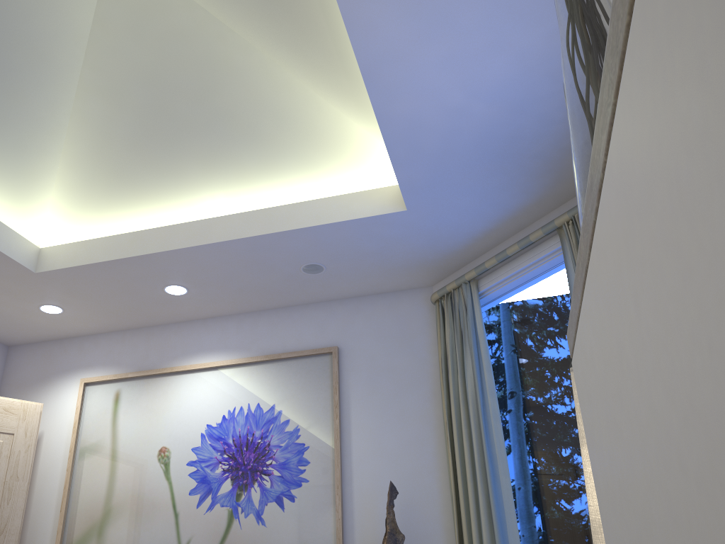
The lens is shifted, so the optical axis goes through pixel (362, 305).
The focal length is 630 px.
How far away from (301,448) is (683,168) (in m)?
3.36

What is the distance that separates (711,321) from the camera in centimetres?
20

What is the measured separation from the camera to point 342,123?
2945 mm

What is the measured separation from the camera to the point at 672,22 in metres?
0.20

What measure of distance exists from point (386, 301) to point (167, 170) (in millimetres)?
1399

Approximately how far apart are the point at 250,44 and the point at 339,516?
91.1 inches

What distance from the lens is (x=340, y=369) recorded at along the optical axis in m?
3.57

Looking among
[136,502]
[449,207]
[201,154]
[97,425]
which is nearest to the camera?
[449,207]

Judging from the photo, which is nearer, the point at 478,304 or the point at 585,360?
the point at 585,360

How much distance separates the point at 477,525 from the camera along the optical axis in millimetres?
2857

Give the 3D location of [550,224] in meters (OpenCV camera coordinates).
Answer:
(0.85, -0.36, 2.83)

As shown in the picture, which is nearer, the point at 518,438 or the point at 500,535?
the point at 500,535

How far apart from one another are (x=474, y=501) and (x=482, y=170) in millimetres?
1498

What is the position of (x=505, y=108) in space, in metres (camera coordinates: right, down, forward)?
(0.53, -0.72, 2.31)

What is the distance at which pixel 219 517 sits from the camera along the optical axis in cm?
339

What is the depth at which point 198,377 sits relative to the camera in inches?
148

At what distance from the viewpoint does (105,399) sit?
3.86 meters

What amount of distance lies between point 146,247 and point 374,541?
188 cm

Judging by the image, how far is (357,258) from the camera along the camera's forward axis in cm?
330

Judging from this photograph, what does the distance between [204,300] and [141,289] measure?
14.1 inches

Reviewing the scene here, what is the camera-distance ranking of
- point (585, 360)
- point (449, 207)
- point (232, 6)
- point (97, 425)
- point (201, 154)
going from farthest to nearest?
point (97, 425), point (201, 154), point (449, 207), point (232, 6), point (585, 360)

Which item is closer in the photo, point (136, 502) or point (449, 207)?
point (449, 207)

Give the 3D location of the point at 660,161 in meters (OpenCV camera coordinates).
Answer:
(0.11, -0.05, 0.23)
